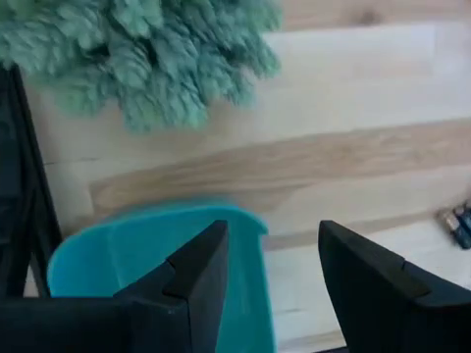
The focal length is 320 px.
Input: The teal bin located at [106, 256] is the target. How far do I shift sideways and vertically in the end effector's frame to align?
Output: left: 133 mm and down: 108 mm
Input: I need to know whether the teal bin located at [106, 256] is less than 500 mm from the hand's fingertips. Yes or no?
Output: yes
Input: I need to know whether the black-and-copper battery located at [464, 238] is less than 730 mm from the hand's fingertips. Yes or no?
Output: yes
